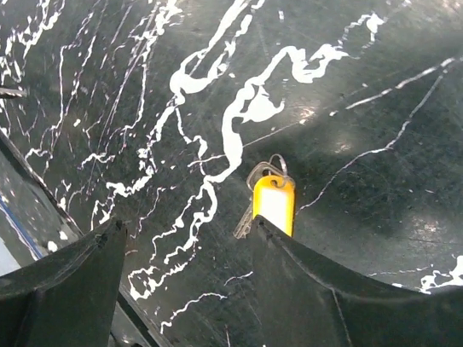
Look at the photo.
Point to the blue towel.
No blue towel visible
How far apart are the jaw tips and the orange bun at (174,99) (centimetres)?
No orange bun in view
Along the approach direction, how far must the gripper still advance to reach the orange key at (273,205) (centimetres)?
2.3 cm
